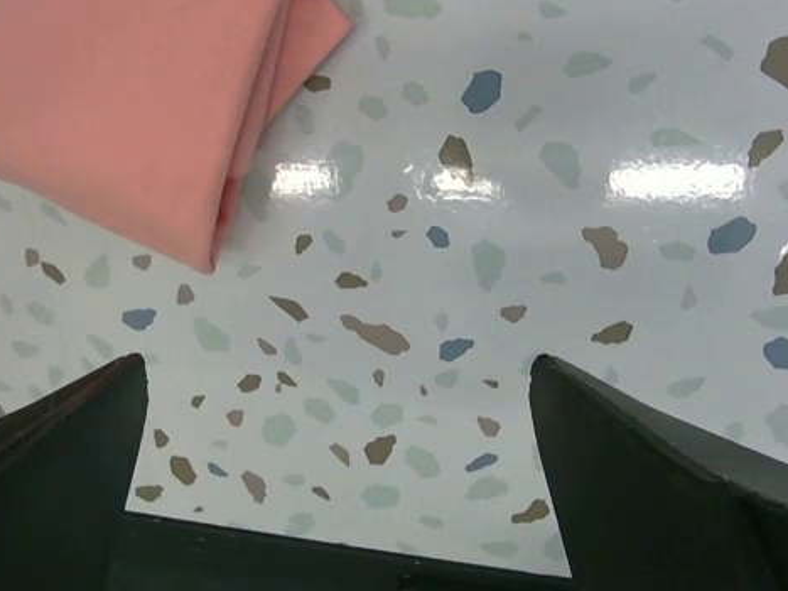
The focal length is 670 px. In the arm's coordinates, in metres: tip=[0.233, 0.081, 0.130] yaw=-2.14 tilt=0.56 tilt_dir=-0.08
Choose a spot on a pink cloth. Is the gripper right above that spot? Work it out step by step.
Pink cloth: pixel (95, 36)
Spot straight below the gripper: (428, 223)
Gap right in the image ≈ -0.121 m
Gap up in the image ≈ 0.068 m
Image right, in the arm's axes = (cos(yaw), sin(yaw)) = (cos(-2.14), sin(-2.14)) = (-0.539, -0.842)
Image up, in the arm's axes = (-sin(yaw), cos(yaw)) = (0.842, -0.539)
Move = gap right × image right + gap up × image up = -0.121 × (-0.539, -0.842) + 0.068 × (0.842, -0.539) = (0.122, 0.065) m
New position = tip + move = (0.233, 0.081) + (0.122, 0.065) = (0.355, 0.146) m
Length of the move = √(0.122² + 0.065²) = 0.138 m
Lined up (within 0.02 m)? 0.138 ≥ 0.02, so no
